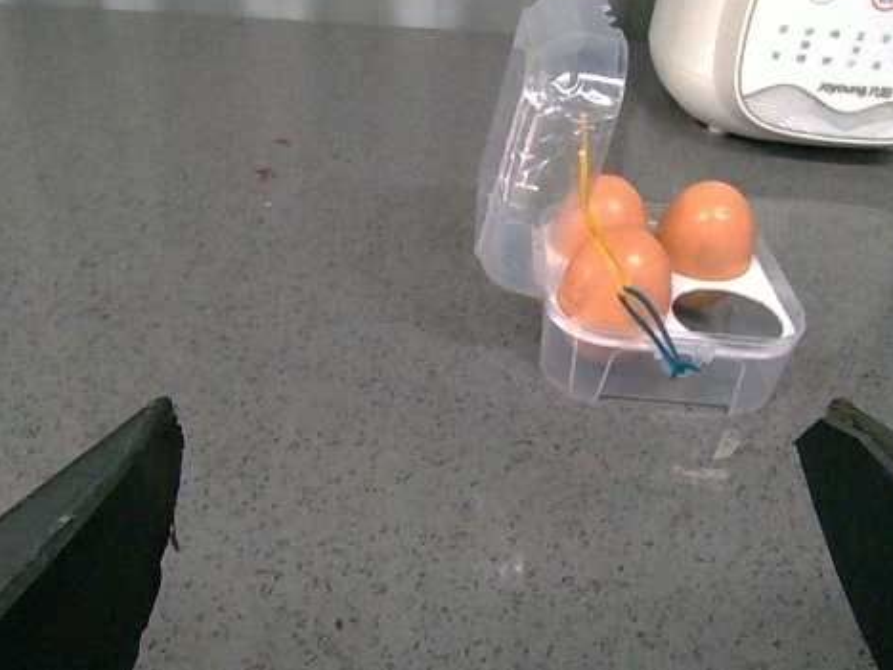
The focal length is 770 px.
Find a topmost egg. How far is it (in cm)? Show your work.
Location: (706, 226)
Edge pixels: (658, 230), (754, 230)
Span in the image = 754 - 658 = 96 px
Real span ≈ 3.8 cm
Depth = focal length × real span / span in the image = 770 × 3.8 / 96 = 30.5 cm
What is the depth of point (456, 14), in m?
0.744
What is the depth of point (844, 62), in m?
0.462
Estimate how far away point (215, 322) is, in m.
0.328
